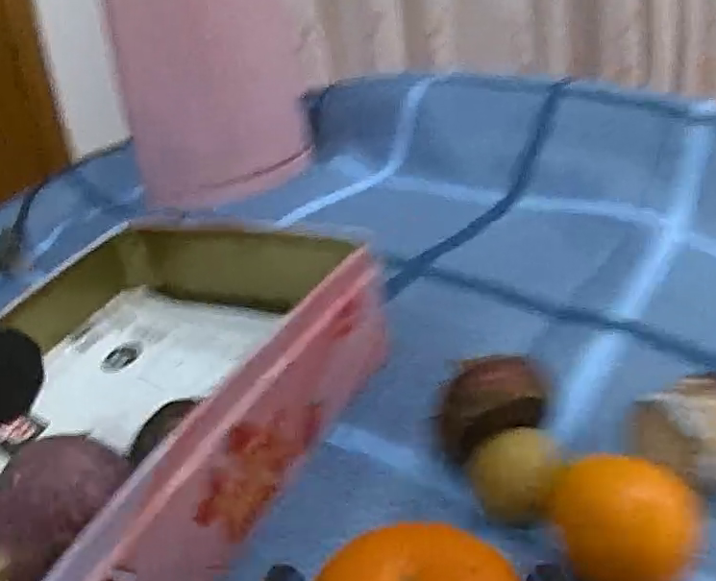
What's the range from the camera to the spot at pixel [3, 260], in centimetres? Reply in plain English.
Answer:
Roughly 38.1 centimetres from the viewpoint.
Report the point-to-point distance between the spot at pixel [525, 152] and the spot at pixel [317, 71]. Use centimetres. Reply in plain English.
Answer:
Just about 77.8 centimetres.
In the actual world, the spot at pixel [548, 34] is how far from the spot at pixel [50, 220], in centimetres? Reply in plain English.
Answer:
approx 114.7 centimetres
Now determine: the spot at pixel [226, 187] or the spot at pixel [256, 432], which is farther from the camera? Reply in plain English.
Answer:
The spot at pixel [226, 187] is further.
How far is the spot at pixel [256, 432] located from the spot at pixel [3, 260], in centimetres? Reply in plain English.
Answer:
Straight line: 32.8 centimetres.
Is the spot at pixel [317, 71] less than 250 centimetres out from the lens? Reply YES or NO.
Answer:
YES
Of the spot at pixel [548, 34] and the spot at pixel [50, 220], which lies nearer to the camera? Reply in plain English.
Answer:
The spot at pixel [50, 220] is closer.
The spot at pixel [525, 152] is how far from the camera, in centimetres? Reply in plain English.
Answer:
Its depth is about 37.3 centimetres.
